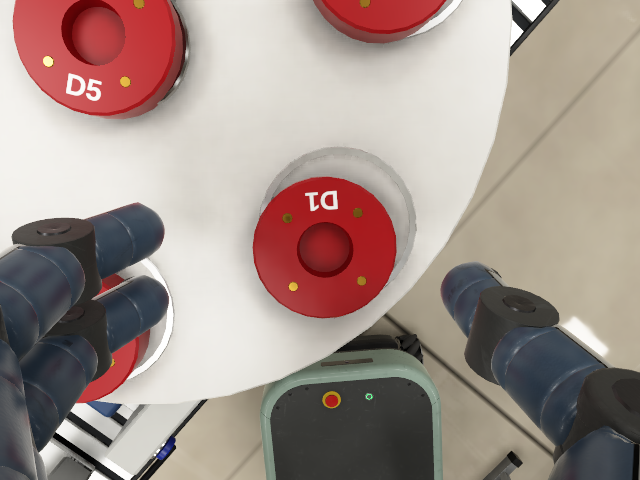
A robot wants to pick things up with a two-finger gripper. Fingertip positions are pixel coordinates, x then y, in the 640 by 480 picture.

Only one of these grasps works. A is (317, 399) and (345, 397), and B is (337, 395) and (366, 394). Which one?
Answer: A

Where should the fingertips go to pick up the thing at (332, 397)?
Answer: [[320, 401], [342, 399]]

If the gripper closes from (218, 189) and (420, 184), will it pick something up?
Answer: No

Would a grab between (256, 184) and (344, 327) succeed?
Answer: Yes

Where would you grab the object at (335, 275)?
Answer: [[231, 266], [417, 222]]

